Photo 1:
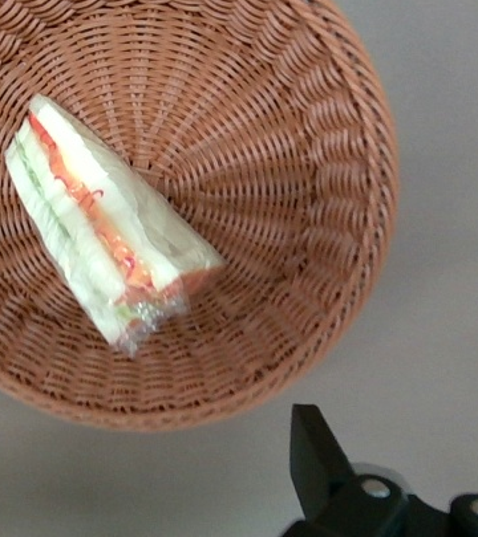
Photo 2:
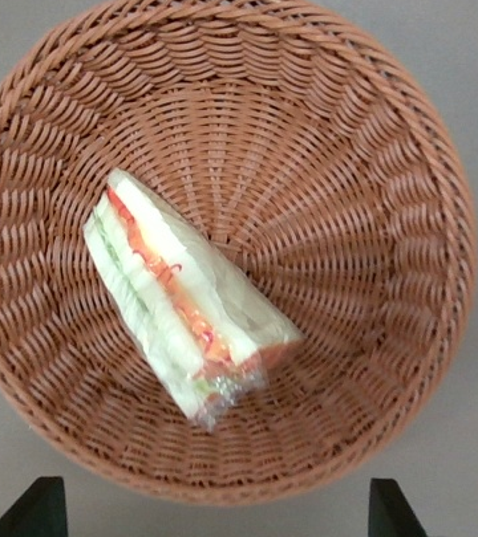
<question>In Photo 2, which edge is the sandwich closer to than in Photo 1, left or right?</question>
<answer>right</answer>
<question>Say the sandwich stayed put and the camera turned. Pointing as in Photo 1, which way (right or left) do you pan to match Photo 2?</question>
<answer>left</answer>
